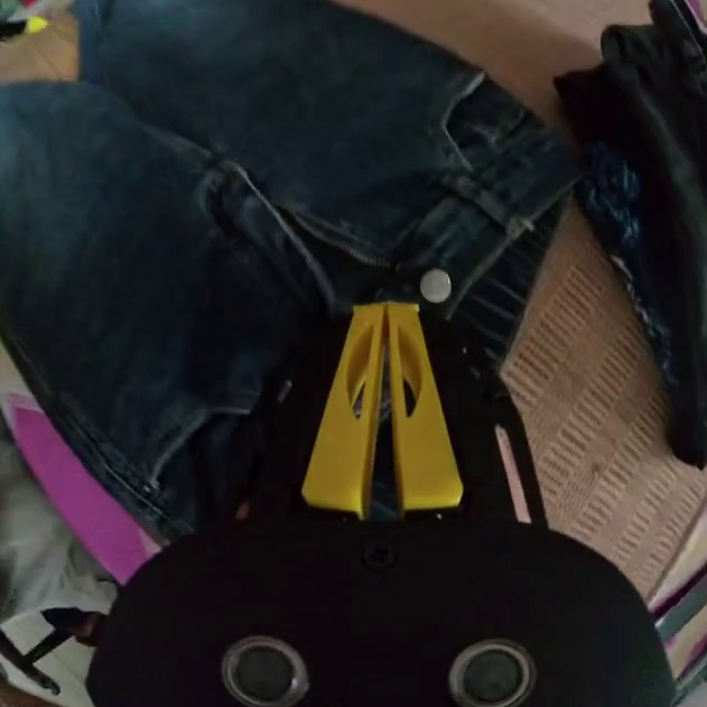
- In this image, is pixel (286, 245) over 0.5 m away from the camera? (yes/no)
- no
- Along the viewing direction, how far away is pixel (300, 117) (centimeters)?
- approximately 22.5 cm
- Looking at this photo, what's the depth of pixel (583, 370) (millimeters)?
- approximately 231 mm
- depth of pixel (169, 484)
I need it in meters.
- approximately 0.215 m
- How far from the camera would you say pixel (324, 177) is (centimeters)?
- approximately 21.8 cm
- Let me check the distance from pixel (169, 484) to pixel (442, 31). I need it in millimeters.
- approximately 539 mm
